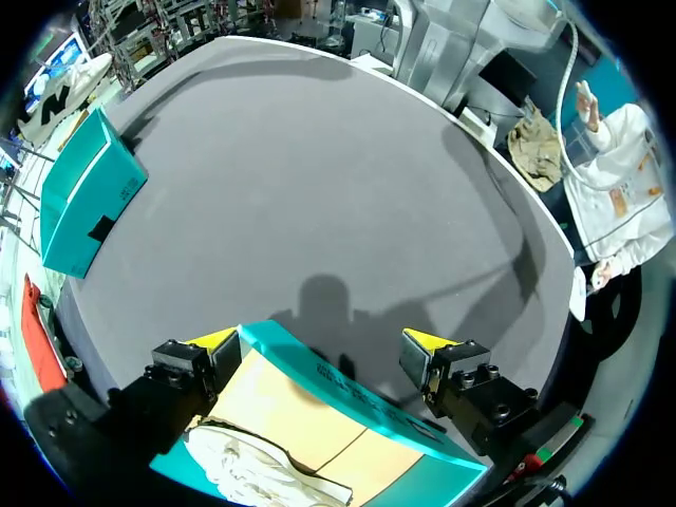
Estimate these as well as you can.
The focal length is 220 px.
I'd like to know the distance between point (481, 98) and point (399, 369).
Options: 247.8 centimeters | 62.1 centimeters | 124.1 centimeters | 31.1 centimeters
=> 124.1 centimeters
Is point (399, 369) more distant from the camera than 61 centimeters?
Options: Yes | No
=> No
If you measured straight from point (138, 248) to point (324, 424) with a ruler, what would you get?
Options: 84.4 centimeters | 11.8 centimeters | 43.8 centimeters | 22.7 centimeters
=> 43.8 centimeters
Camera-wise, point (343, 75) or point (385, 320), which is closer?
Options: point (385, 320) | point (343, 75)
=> point (385, 320)
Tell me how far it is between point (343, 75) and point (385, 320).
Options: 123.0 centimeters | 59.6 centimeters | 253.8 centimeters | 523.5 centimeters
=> 59.6 centimeters
